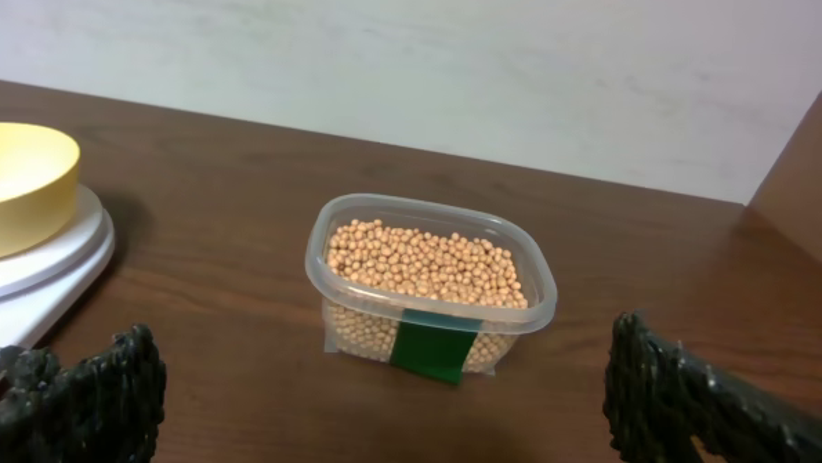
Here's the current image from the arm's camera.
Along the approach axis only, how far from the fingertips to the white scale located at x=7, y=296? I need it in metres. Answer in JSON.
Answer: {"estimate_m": 0.150}
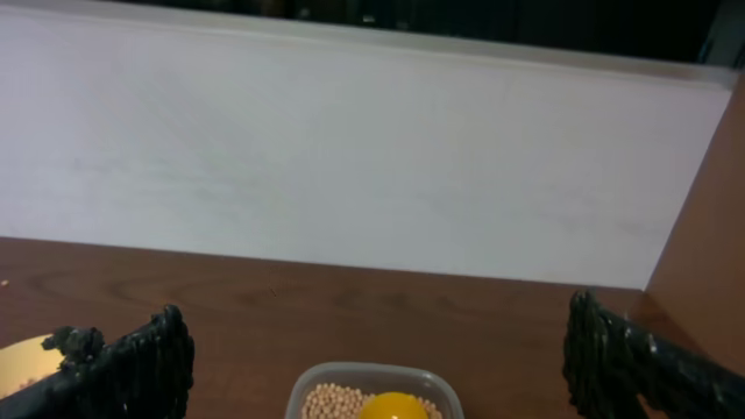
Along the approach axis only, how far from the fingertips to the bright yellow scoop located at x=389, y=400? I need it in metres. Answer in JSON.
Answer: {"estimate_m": 0.175}
